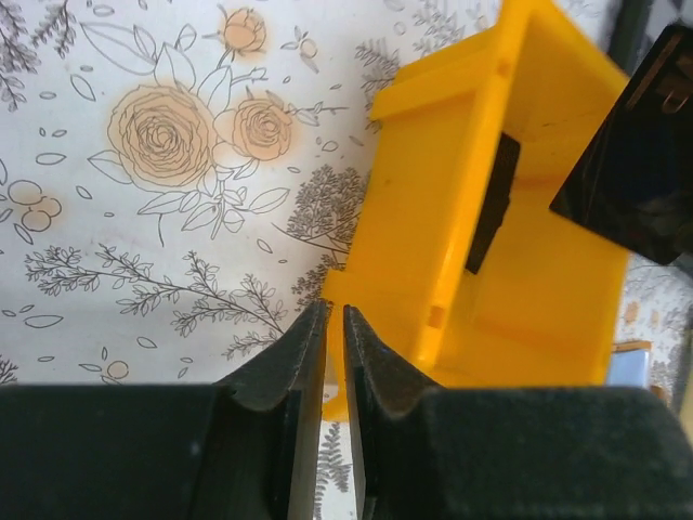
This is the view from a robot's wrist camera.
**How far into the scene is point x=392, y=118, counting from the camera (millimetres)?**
Looks like 201 millimetres.

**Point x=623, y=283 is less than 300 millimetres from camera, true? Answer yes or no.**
Yes.

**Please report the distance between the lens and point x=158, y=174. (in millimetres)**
165 millimetres or so.

